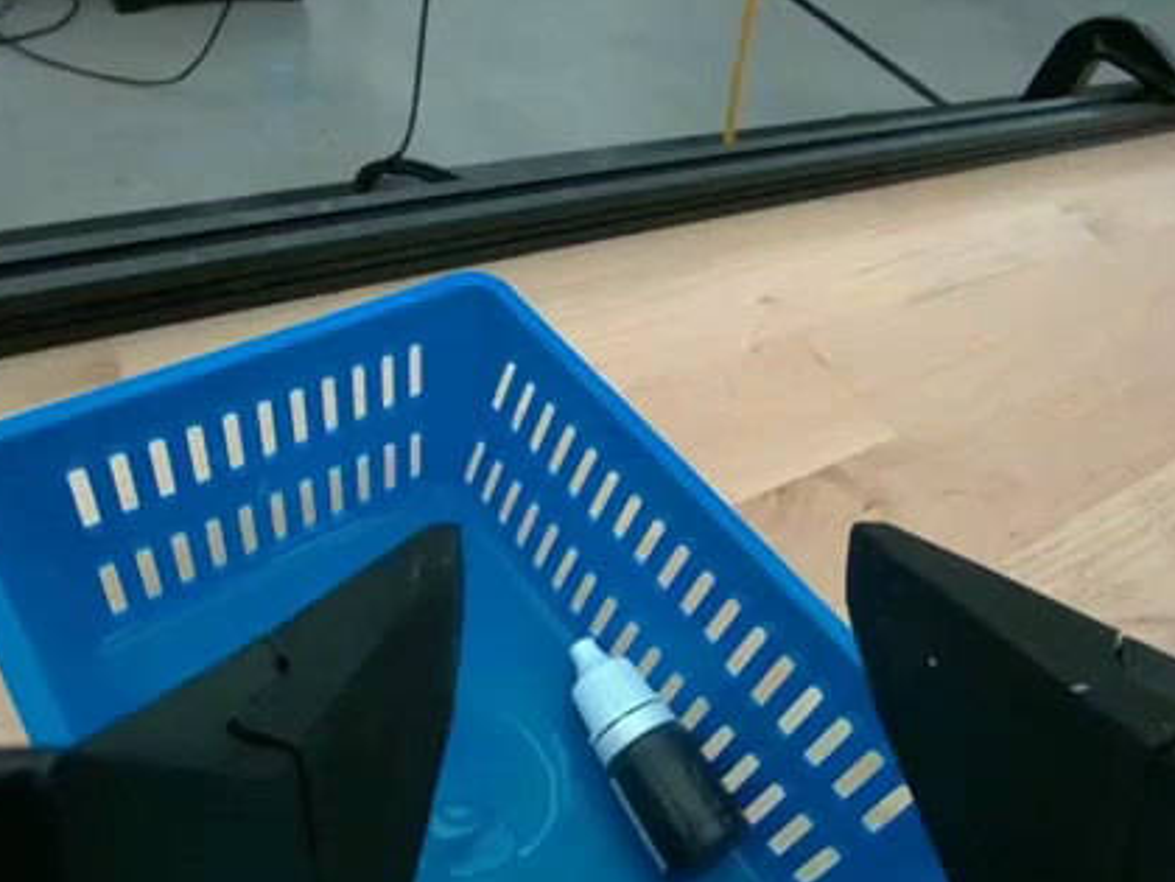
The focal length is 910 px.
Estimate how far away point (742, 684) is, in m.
0.171
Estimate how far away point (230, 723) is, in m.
0.061
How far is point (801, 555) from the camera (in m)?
0.240
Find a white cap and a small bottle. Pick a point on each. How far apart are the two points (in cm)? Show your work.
White cap: at (622, 709), depth ≈ 18.0 cm
Small bottle: at (684, 810), depth ≈ 16.9 cm
Offset across the image ≈ 1.9 cm
Depth offset = 18.0 - 16.9 = 1.1 cm
Distance = √(offset across the image² + depth offset²) = √(1.9² + 1.1²) = 2.2 cm
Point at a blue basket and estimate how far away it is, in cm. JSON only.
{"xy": [160, 511], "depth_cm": 17.6}
